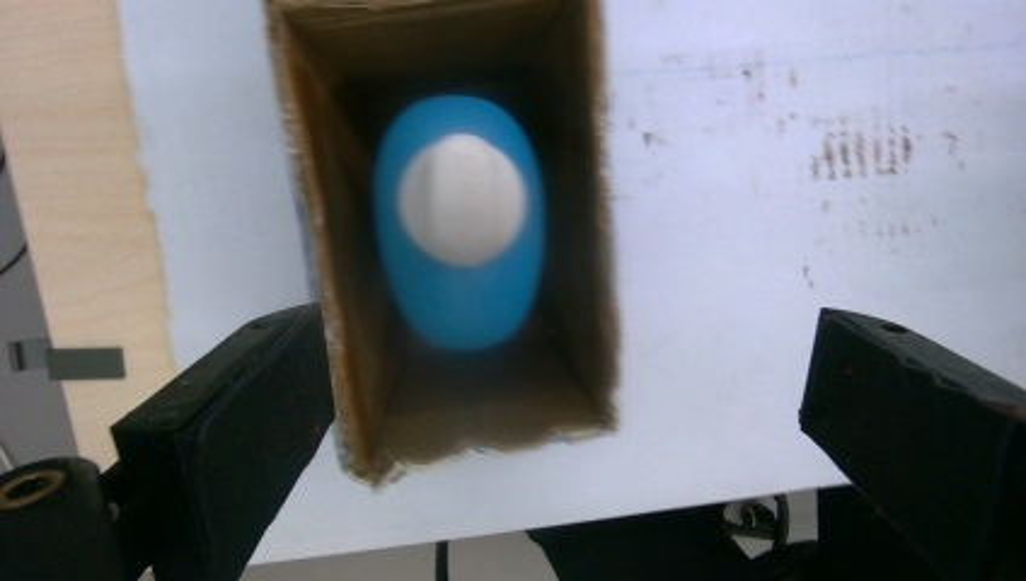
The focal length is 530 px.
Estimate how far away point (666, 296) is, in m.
0.348
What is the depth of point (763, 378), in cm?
36.3
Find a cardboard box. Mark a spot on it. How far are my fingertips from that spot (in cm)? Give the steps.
Where the fingertips would meet: at (558, 326), depth ~ 11.4 cm
Cardboard box: at (369, 54), depth ~ 21.0 cm
Forward = object depth - fingertip depth = 21.0 - 11.4 = 9.6 cm
Right of the fingertips ~ -6.8 cm
Down from the fingertips ~ -10.3 cm
Total distance = sqrt(forward**2 + right**2 + down**2) = sqrt(9.6**2 + (-6.8)**2 + (-10.3)**2) = 15.6 cm
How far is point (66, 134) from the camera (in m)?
0.310
